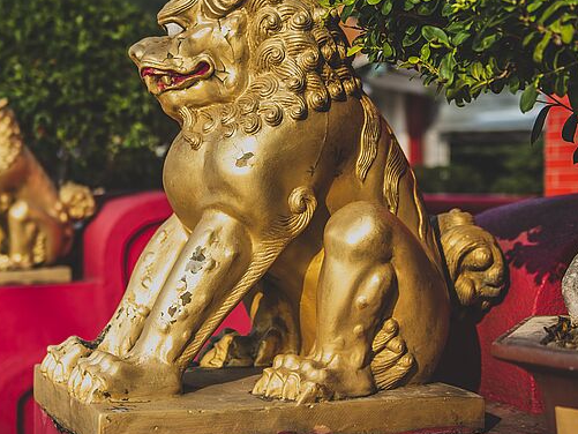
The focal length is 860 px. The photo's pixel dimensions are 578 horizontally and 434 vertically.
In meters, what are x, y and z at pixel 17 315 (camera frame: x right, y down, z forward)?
(-1.25, 0.46, 3.90)

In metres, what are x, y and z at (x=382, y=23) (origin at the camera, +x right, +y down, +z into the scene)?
(0.21, -0.43, 1.94)

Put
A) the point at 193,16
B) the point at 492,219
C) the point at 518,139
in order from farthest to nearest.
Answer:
the point at 518,139, the point at 492,219, the point at 193,16

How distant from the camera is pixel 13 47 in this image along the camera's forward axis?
5.63m

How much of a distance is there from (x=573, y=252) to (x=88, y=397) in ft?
4.32

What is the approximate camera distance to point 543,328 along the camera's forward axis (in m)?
1.81

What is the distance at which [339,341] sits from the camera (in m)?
1.97

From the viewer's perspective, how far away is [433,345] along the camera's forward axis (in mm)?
2116

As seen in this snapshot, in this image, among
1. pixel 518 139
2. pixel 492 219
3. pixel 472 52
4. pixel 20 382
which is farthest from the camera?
pixel 518 139

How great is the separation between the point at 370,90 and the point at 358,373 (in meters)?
13.1

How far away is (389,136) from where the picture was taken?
2.15 metres

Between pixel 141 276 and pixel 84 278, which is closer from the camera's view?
pixel 141 276

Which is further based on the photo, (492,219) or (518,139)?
(518,139)

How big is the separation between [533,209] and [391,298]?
2.54ft

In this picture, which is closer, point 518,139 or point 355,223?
point 355,223

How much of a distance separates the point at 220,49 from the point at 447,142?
1756 centimetres

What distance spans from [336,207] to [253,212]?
247mm

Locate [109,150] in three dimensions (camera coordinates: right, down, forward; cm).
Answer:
(-124, -46, 582)

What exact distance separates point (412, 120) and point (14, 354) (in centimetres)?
1513

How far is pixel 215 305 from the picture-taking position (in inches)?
75.9

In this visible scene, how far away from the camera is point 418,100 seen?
1851 cm

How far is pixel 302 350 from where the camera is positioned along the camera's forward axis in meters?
2.25

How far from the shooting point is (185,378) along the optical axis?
215cm
